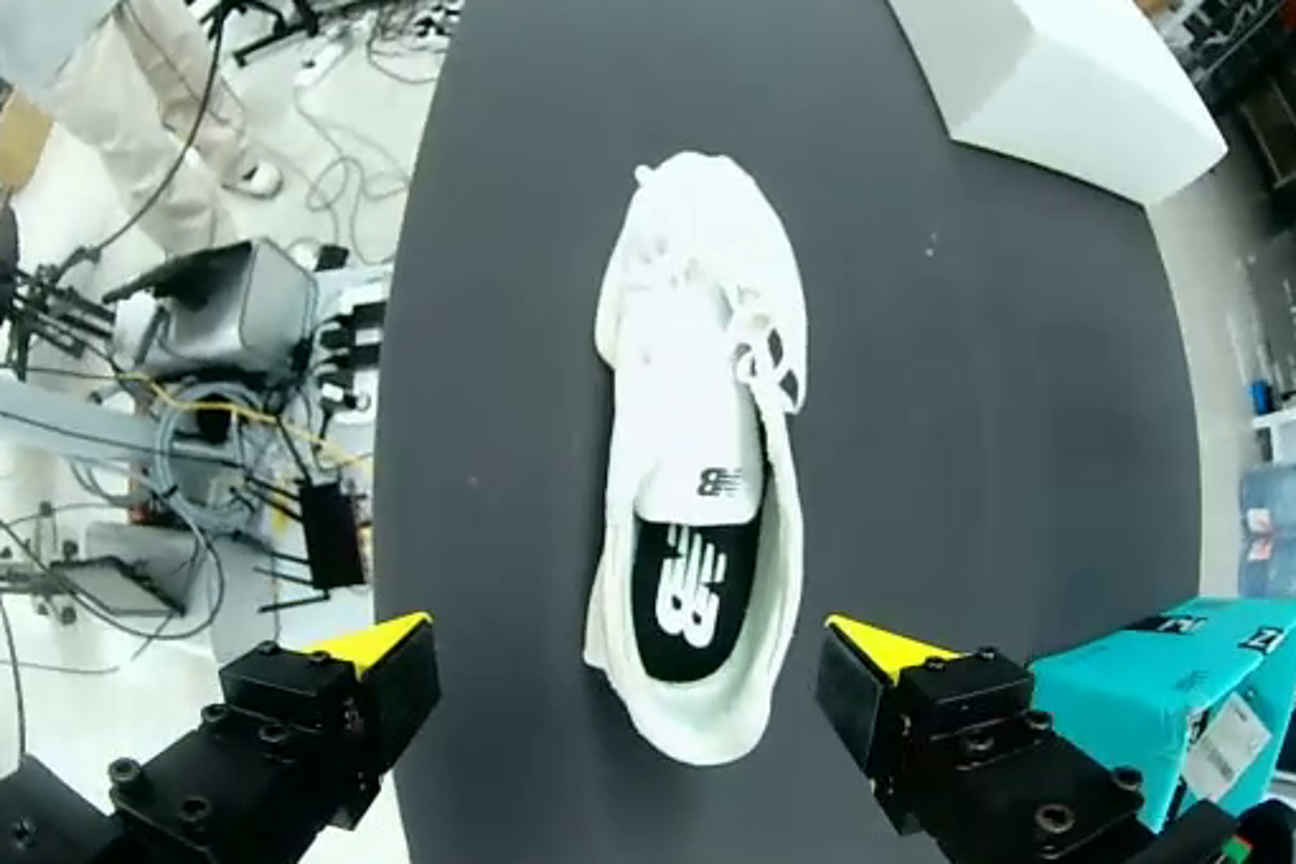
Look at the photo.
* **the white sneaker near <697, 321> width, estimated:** 7.0 cm
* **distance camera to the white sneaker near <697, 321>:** 21.5 cm
